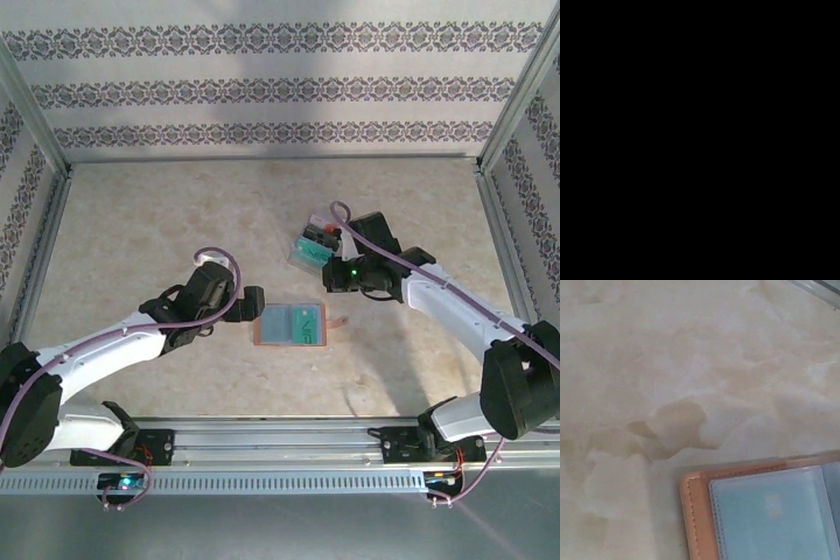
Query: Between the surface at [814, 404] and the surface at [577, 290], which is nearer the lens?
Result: The surface at [577, 290].
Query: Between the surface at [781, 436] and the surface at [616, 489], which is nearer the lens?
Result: The surface at [616, 489].
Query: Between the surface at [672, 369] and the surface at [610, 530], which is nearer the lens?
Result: The surface at [610, 530].
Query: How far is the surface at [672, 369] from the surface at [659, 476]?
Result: 5.5 cm.
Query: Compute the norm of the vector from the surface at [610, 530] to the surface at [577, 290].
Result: 11.8 cm.
